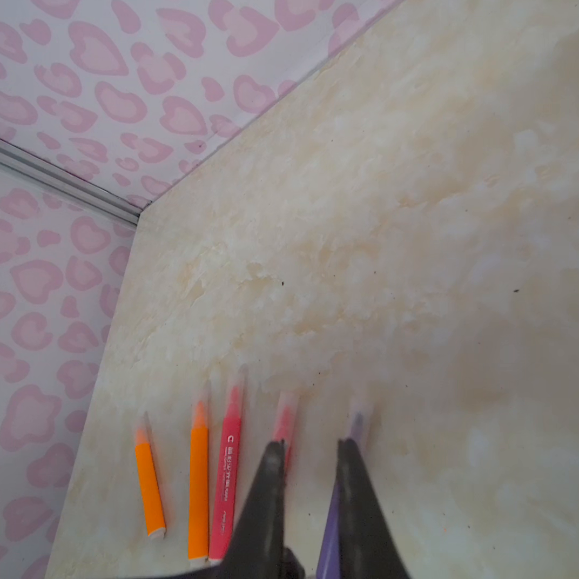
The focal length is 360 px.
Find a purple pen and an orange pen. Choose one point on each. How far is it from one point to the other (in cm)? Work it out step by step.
Purple pen: at (358, 409), depth ~ 24.8 cm
Orange pen: at (142, 442), depth ~ 40.8 cm
Gap across the image ~ 24.1 cm
Depth gap = 40.8 - 24.8 = 16.0 cm
Total distance = sqrt(gap across the image**2 + depth gap**2) = sqrt(24.1**2 + 16.0**2) = 28.9 cm
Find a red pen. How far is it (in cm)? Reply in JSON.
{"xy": [225, 514], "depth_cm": 28.9}
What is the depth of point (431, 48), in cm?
32.0
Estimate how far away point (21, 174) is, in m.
0.642
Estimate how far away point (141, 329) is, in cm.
53.3
